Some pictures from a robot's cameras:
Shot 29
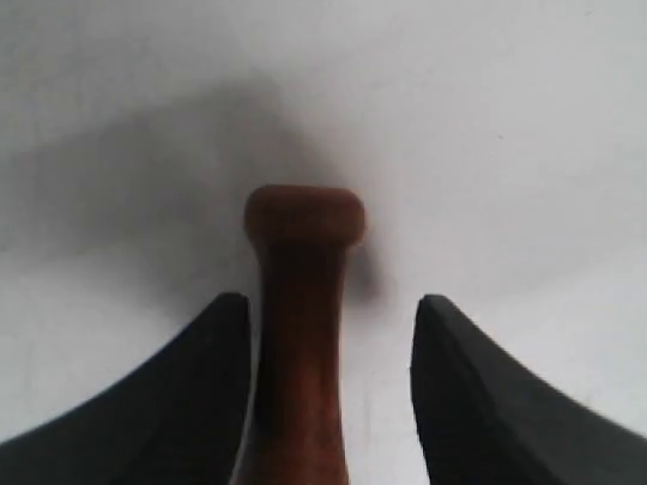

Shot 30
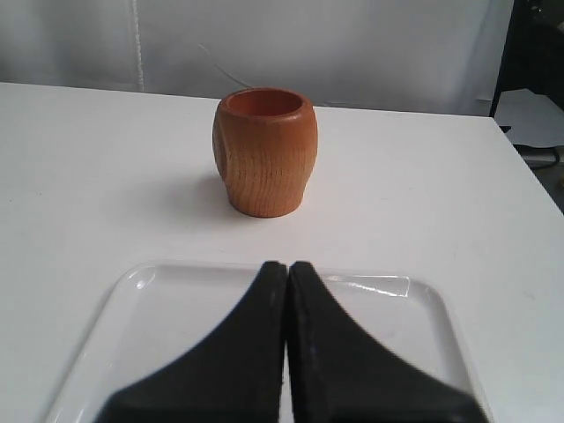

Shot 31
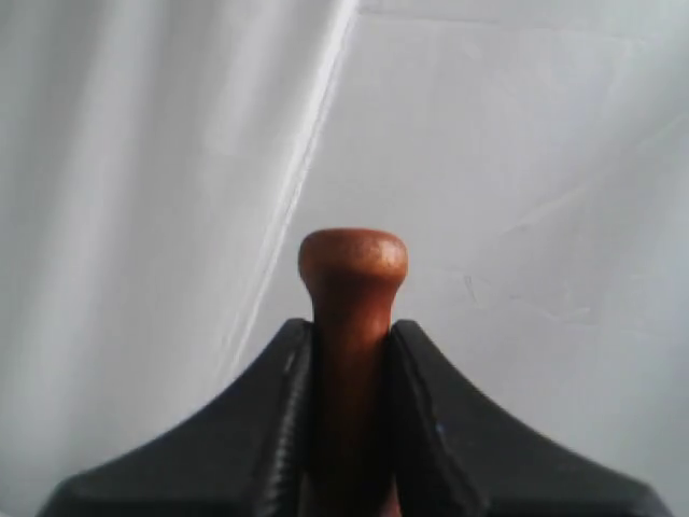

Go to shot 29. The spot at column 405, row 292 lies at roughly 13.8 cm from the camera.
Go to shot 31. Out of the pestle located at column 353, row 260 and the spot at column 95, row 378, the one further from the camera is the spot at column 95, row 378.
